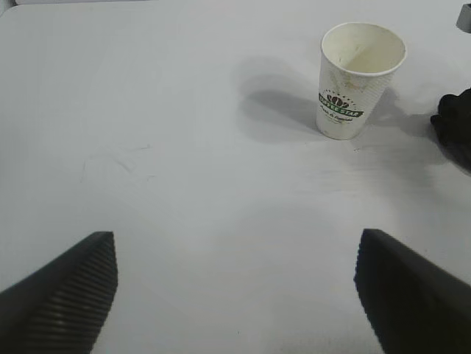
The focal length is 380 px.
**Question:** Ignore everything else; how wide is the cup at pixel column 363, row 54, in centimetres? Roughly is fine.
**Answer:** 7 centimetres

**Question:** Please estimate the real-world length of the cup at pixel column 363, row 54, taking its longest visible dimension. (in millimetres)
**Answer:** 126 millimetres

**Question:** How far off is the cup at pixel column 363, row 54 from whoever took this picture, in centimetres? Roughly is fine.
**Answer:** 42 centimetres

